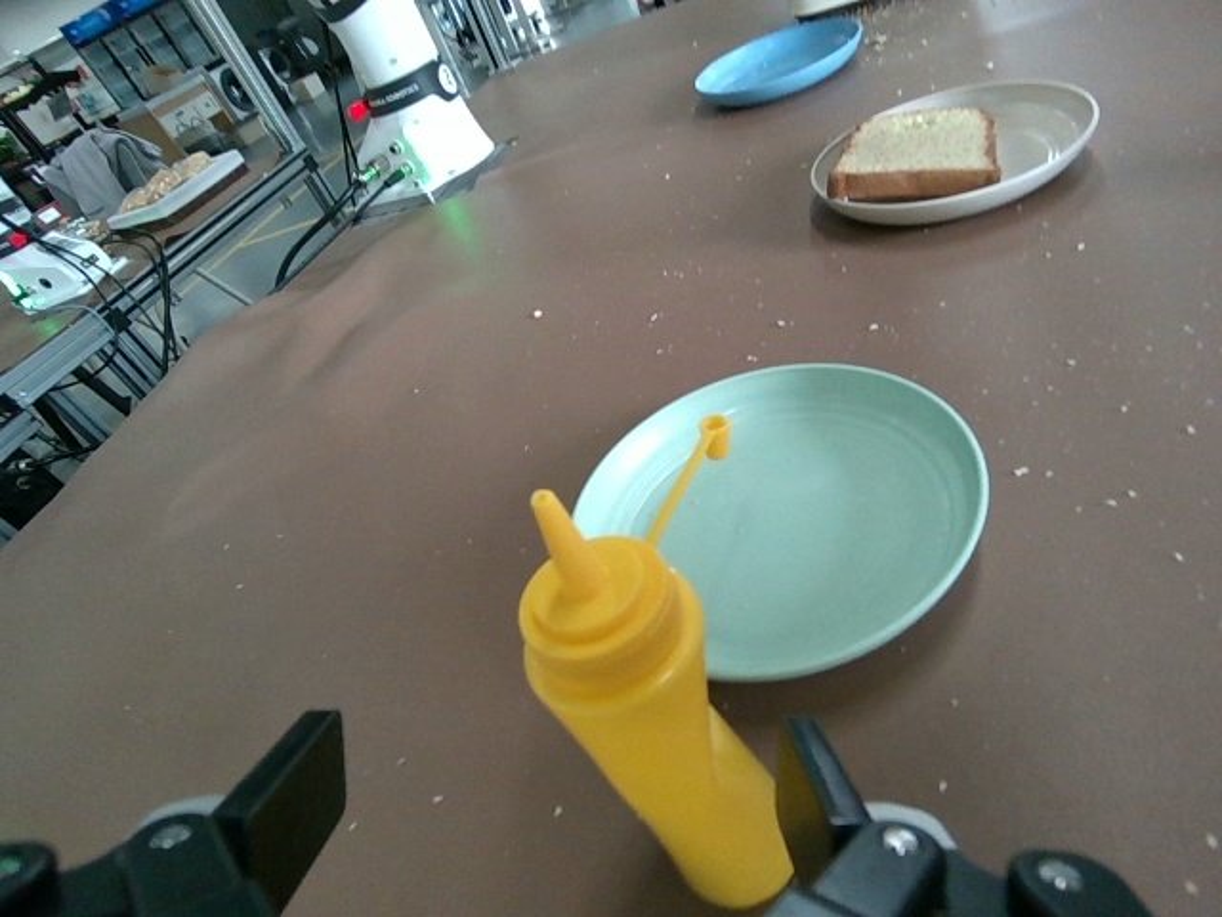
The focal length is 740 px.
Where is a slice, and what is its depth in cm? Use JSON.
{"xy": [936, 151], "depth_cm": 53.7}
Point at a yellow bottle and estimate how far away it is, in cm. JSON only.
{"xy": [613, 621], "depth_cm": 16.3}
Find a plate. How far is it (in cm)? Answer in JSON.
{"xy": [837, 520], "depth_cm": 35.4}
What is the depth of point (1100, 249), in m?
0.439
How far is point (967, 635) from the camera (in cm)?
29.3
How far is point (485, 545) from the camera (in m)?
0.444
